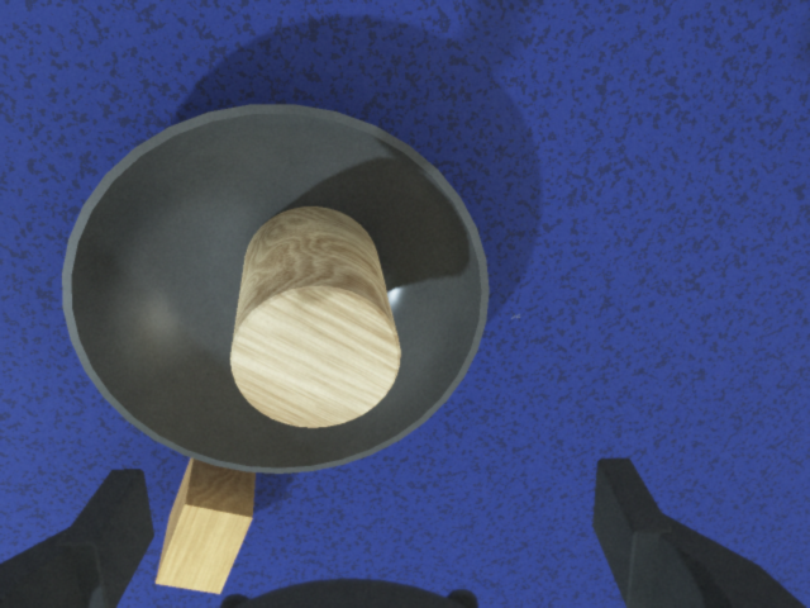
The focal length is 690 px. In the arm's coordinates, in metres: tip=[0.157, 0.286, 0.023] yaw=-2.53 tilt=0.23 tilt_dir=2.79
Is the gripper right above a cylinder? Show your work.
Cylinder: at (313, 321)
Spot straight below the gripper: (352, 355)
Offset right in the picture ≈ -0.011 m
Offset up in the picture ≈ 0.014 m
Picture right, in the arm's axes = (cos(yaw), sin(yaw)) = (cos(-2.53), sin(-2.53)) = (-0.819, -0.574)
Picture up, in the arm's axes = (-sin(yaw), cos(yaw)) = (0.574, -0.819)
Move = offset right × picture right + offset up × picture up = -0.011 × (-0.819, -0.574) + 0.014 × (0.574, -0.819) = (0.017, -0.005) m
New position = tip + move = (0.157, 0.286) + (0.017, -0.005) = (0.174, 0.281) m
Length of the move = √(0.017² + (-0.005)²) = 0.018 m
Lined up (within 0.02 m)? 0.018 < 0.02, so yes
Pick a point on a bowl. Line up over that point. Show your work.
Bowl: at (191, 256)
Spot straight below the gripper: (352, 355)
Offset right in the picture ≈ -0.058 m
Offset up in the picture ≈ 0.008 m
Picture right, in the arm's axes = (cos(yaw), sin(yaw)) = (cos(-2.53), sin(-2.53)) = (-0.819, -0.574)
Picture up, in the arm's axes = (-sin(yaw), cos(yaw)) = (0.574, -0.819)
Move = offset right × picture right + offset up × picture up = -0.058 × (-0.819, -0.574) + 0.008 × (0.574, -0.819) = (0.052, 0.027) m
New position = tip + move = (0.157, 0.286) + (0.052, 0.027) = (0.209, 0.313) m
Length of the move = √(0.052² + 0.027²) = 0.059 m
Lined up to begin with (within 0.02 m)? 0.059 ≥ 0.02, so no
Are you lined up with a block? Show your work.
Block: at (206, 527)
Spot straight below the gripper: (352, 355)
Offset right in the picture ≈ -0.066 m
Offset up in the picture ≈ -0.103 m
Picture right, in the arm's axes = (cos(yaw), sin(yaw)) = (cos(-2.53), sin(-2.53)) = (-0.819, -0.574)
Picture up, in the arm's axes = (-sin(yaw), cos(yaw)) = (0.574, -0.819)
Move = offset right × picture right + offset up × picture up = -0.066 × (-0.819, -0.574) + (-0.103) × (0.574, -0.819) = (-0.005, 0.122) m
New position = tip + move = (0.157, 0.286) + (-0.005, 0.122) = (0.152, 0.408) m
Length of the move = √((-0.005)² + 0.122²) = 0.122 m
Lined up (within 0.02 m)? 0.122 ≥ 0.02, so no
